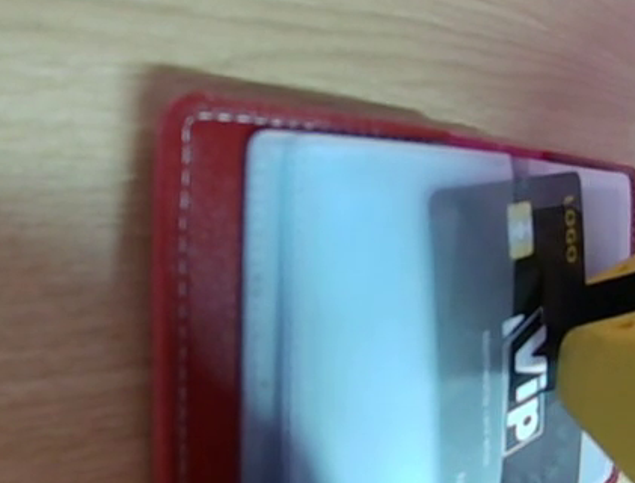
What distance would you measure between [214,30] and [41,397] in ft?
0.19

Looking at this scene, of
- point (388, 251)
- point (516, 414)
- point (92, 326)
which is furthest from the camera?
point (516, 414)

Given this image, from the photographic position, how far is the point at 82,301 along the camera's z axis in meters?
0.08

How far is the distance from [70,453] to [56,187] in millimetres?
37

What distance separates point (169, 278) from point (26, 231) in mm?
21

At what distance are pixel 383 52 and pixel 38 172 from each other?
0.219 feet

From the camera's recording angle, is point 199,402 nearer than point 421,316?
Yes

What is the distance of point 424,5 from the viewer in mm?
121

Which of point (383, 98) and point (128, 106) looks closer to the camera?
point (128, 106)

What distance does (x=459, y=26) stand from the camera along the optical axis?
128 millimetres

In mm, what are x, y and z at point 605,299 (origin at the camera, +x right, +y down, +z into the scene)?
(69, 14, 141)

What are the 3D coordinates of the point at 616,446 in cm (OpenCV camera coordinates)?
(5.6, 3.8, 10.5)

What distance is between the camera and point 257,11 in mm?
96

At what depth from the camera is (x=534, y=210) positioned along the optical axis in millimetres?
130

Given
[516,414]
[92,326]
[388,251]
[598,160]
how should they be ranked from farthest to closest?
[598,160], [516,414], [388,251], [92,326]

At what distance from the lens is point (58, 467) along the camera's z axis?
0.258 feet

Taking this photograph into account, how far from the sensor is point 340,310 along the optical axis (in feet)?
0.32

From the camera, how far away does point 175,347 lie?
8.6 cm

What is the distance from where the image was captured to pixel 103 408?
83 millimetres

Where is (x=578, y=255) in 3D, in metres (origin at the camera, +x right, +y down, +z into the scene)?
(0.062, 0.004, 0.143)

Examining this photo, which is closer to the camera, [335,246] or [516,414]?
[335,246]

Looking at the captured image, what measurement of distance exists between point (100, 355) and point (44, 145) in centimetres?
2.9

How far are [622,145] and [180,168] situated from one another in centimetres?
15.1
